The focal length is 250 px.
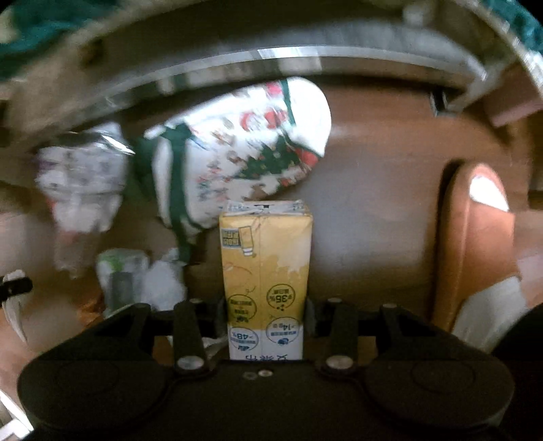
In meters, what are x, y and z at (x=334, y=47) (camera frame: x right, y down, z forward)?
(0.054, -0.151, 0.162)

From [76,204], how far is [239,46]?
27.5 centimetres

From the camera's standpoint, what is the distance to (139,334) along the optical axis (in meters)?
0.067

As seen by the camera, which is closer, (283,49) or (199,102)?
(283,49)

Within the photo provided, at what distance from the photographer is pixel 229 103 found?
0.787 feet

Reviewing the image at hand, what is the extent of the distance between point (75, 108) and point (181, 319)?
0.257 meters

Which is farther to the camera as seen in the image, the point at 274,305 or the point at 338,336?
the point at 274,305

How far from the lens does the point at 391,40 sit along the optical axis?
0.155 m

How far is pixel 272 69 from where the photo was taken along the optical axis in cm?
19.9

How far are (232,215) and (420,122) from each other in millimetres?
291

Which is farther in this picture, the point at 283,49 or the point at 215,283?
the point at 215,283

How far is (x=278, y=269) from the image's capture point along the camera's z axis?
108 millimetres

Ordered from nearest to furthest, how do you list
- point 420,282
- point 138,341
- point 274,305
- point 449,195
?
point 138,341 < point 274,305 < point 449,195 < point 420,282

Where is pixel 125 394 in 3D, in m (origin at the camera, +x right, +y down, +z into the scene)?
(-0.031, 0.036, 0.040)

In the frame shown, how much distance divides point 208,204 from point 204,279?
3.81 inches

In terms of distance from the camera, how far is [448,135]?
0.255m

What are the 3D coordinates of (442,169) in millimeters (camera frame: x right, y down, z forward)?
(220, -78, 258)

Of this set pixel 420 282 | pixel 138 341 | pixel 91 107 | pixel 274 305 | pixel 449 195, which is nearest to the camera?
pixel 138 341

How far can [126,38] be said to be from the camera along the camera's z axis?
15.3cm

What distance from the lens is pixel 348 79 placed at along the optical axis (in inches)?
10.28

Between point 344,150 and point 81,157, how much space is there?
0.316 metres

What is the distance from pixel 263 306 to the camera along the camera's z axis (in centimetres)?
11.4

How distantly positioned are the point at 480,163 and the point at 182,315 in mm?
328
